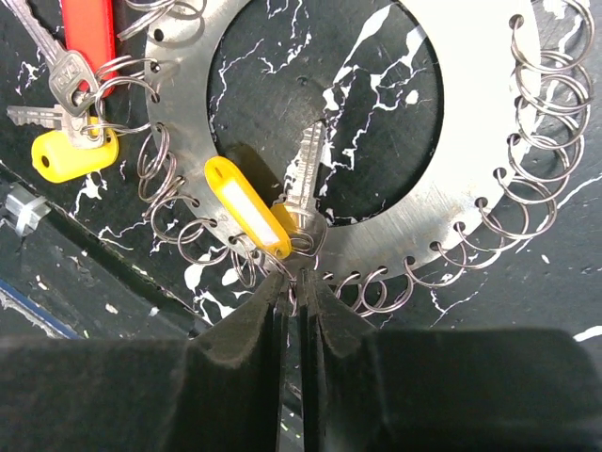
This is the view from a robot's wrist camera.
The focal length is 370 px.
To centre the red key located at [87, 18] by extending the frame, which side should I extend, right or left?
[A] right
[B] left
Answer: B
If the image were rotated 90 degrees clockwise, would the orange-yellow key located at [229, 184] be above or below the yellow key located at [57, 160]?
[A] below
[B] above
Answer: A
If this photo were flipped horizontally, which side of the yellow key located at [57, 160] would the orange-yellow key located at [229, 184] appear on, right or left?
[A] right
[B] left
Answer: B
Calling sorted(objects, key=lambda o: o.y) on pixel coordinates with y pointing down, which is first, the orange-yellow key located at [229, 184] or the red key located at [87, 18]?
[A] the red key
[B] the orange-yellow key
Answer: A
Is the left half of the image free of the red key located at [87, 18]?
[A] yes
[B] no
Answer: B
